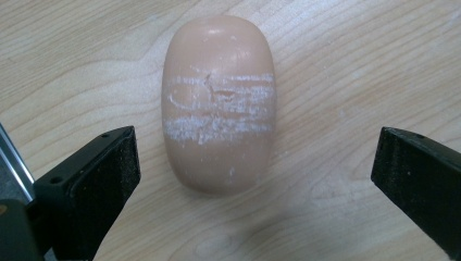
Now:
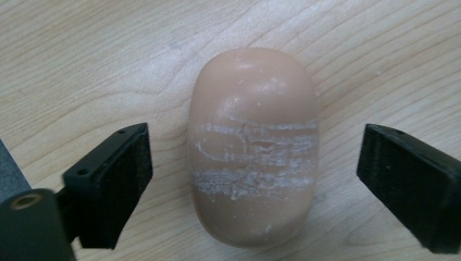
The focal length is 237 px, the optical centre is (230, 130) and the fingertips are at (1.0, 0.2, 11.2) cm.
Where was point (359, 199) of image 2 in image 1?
[319, 155]
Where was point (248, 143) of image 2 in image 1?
[212, 92]
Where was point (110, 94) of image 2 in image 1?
[94, 61]
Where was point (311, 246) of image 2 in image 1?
[277, 201]
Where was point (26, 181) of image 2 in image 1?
[12, 144]
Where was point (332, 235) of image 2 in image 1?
[295, 189]
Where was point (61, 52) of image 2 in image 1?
[49, 24]
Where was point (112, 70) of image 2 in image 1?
[96, 40]
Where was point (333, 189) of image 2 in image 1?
[295, 146]
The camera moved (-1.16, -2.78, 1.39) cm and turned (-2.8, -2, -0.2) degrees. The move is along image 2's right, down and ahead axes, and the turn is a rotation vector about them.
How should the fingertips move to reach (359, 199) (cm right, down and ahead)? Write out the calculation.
Match in image 1: (319, 155)
Lens distortion: small
Without the rotation = (319, 155) rotated by (2.8, 2, 0.2) degrees = (328, 144)
Parallax in y = 144 − 199 = -55 px
Pixels from centre = 144 − 130 = 14 px
Depth = (focal length × move down − pixels from centre × move ahead) ÷ parallax = (237 × (-2.78) − 14 × 1.39) ÷ (-55) = (-658.86 − 19.46) ÷ (-55) = -678.32 ÷ (-55) = 12.3 cm
Right of the camera = (x − centre x) × depth ÷ focal length = (359 − 230) × 12.3 ÷ 237 = 6.7 cm
Down from the camera = (y − centre y) × depth ÷ focal length = (199 − 130) × 12.3 ÷ 237 = 3.6 cm
From the fingertips = (right, down, depth) − fingertips = (6.7, 3.6, 12.3) − (1.0, 0.2, 11.2) = (5.7, 3.4, 1.1) cm
Would the fingertips close on that exact spot? no
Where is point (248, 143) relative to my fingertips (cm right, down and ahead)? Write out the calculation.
Match in image 1: (212, 92)
Lens distortion: small
Without the rotation = (212, 92) rotated by (2.8, 2, 0.2) degrees = (220, 80)
Parallax in y = 80 − 143 = -63 px
Pixels from centre = 80 − 130 = -50 px
Depth = (focal length × move down − pixels from centre × move ahead) ÷ parallax = (237 × (-2.78) − (-50) × 1.39) ÷ (-63) = (-658.86 − (-69.5)) ÷ (-63) = -589.36 ÷ (-63) = 9.4 cm
Right of the camera = (x − centre x) × depth ÷ focal length = (248 − 230) × 9.4 ÷ 237 = 0.7 cm
Down from the camera = (y − centre y) × depth ÷ focal length = (143 − 130) × 9.4 ÷ 237 = 0.5 cm
From the fingertips = (right, down, depth) − fingertips = (0.7, 0.5, 9.4) − (1.0, 0.2, 11.2) = (-0.3, 0.3, -1.8) cm
Would the fingertips close on that exact spot? yes
